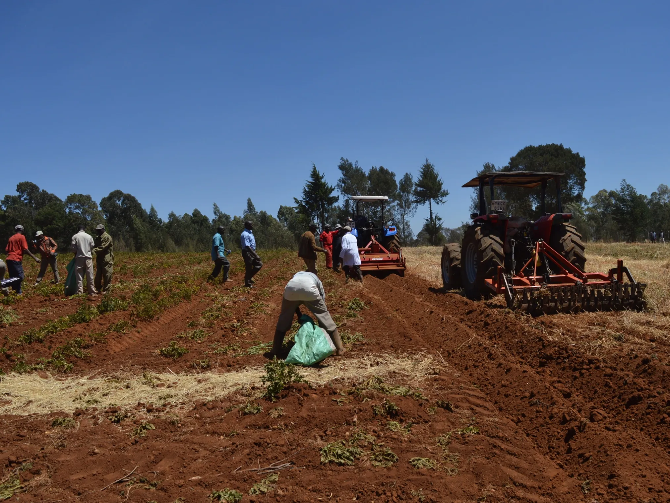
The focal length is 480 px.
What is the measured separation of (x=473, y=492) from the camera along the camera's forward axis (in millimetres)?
2923

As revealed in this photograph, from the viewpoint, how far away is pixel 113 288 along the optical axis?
42.7 feet

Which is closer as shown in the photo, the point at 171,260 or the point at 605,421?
the point at 605,421

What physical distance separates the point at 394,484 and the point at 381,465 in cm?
25

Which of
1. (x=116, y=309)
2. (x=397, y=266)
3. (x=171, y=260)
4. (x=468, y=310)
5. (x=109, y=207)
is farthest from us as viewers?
(x=109, y=207)

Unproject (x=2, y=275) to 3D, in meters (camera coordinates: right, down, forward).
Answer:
(-8.00, 0.58, 11.81)

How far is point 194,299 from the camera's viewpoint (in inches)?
458

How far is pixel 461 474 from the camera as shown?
3111mm

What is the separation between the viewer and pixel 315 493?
2.97 metres

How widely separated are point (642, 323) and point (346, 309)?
4.71 meters

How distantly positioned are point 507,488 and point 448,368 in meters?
2.41

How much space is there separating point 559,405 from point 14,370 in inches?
242

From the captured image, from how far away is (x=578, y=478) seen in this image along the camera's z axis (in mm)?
3113

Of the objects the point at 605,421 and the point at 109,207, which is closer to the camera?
the point at 605,421

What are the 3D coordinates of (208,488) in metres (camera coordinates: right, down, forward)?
(-0.79, 1.49, 3.06)

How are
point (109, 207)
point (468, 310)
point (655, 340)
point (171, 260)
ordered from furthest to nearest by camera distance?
point (109, 207)
point (171, 260)
point (468, 310)
point (655, 340)

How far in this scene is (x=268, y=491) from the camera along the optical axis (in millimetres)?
2988

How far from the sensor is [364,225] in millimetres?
16107

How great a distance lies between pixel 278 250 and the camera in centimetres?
3250

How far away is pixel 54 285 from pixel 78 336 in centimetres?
735

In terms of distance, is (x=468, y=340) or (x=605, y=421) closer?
(x=605, y=421)

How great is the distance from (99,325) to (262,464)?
6.15 meters

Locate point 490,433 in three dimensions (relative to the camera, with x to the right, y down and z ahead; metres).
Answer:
(1.20, 1.40, 3.70)
